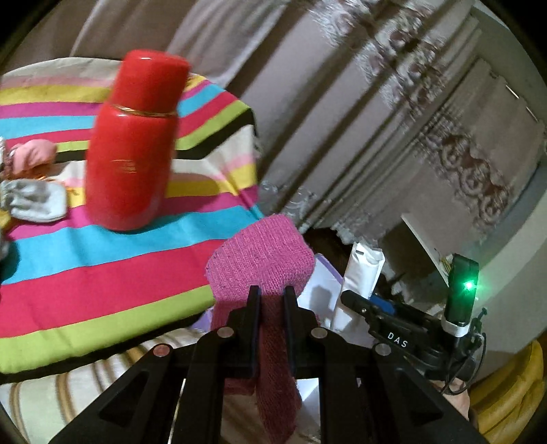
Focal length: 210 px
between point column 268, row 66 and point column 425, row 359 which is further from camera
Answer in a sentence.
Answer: The more distant is point column 268, row 66.
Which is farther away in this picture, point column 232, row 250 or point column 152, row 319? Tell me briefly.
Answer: point column 152, row 319
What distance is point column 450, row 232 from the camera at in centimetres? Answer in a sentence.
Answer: I'd estimate 122.6 centimeters.
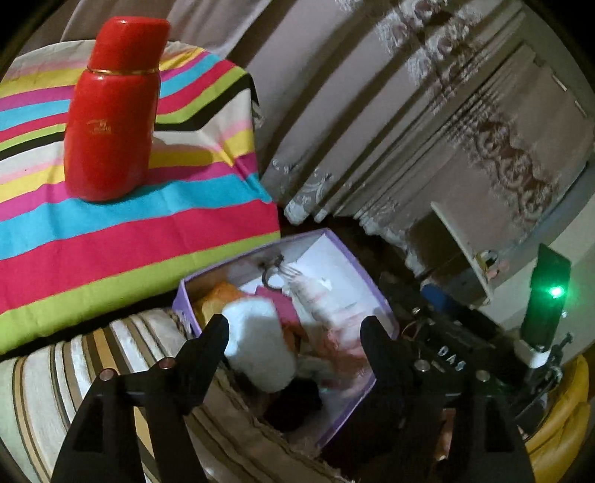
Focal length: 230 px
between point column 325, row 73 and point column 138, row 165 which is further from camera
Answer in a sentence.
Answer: The more distant is point column 325, row 73.
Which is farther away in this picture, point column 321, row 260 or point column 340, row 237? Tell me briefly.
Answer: point column 340, row 237
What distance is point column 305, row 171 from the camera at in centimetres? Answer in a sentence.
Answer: I'd estimate 101.1 centimeters.
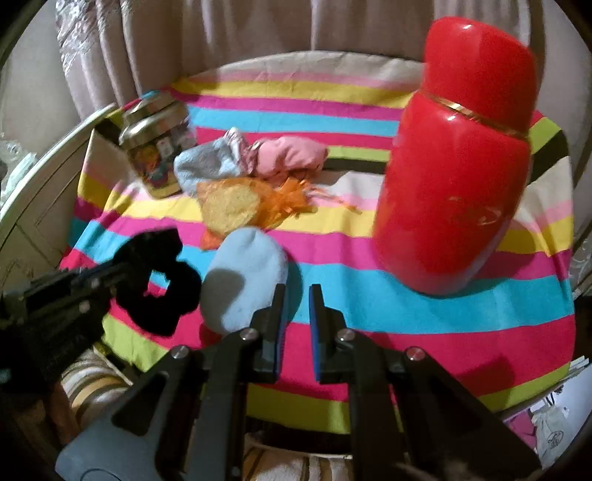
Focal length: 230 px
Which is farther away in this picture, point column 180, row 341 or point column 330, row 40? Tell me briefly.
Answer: point column 330, row 40
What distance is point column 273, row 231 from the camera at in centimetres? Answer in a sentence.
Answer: I'd estimate 26.9 centimeters.
